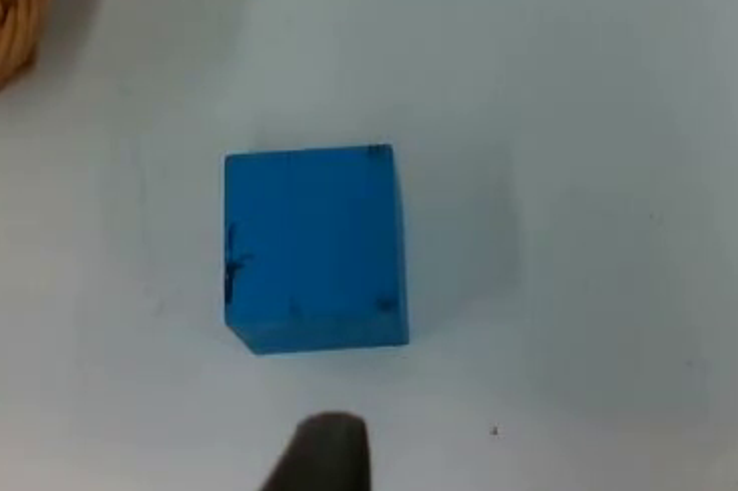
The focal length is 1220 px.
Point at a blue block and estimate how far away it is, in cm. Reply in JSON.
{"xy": [311, 215], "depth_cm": 34.6}
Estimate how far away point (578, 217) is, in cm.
39.3
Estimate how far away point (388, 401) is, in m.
0.38
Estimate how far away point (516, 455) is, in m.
0.37
